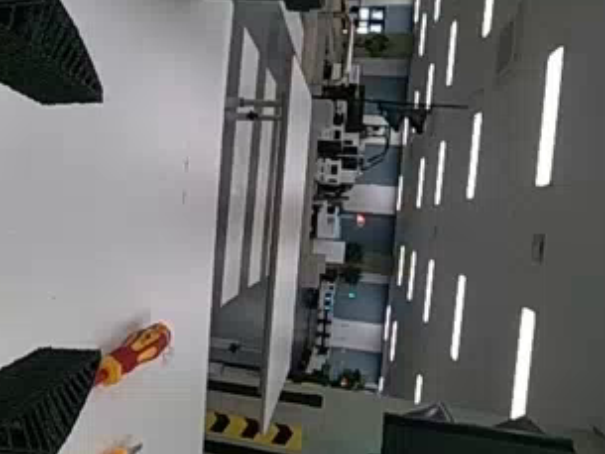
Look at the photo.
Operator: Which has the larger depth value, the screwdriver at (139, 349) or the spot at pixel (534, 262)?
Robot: spot at pixel (534, 262)
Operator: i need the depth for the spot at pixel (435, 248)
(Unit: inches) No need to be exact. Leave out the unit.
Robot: 354
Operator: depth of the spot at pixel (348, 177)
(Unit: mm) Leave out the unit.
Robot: 10396
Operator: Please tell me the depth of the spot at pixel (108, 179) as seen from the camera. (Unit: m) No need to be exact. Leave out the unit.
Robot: 0.36
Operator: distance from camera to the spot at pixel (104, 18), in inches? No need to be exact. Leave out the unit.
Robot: 13
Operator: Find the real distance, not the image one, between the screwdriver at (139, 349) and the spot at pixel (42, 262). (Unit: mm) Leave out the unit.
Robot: 141
